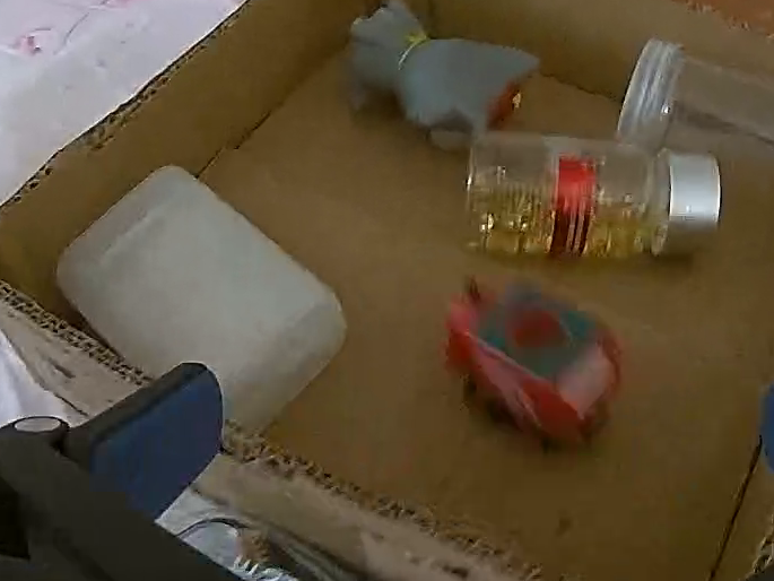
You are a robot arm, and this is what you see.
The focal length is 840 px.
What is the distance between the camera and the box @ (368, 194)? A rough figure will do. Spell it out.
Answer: Three hundred forty millimetres.
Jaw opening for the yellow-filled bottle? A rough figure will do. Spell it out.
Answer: Forty-two millimetres.
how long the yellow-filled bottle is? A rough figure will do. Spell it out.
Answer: Ninety-one millimetres.
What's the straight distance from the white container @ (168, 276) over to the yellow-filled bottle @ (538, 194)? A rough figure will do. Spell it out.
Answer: One hundred twenty-eight millimetres.
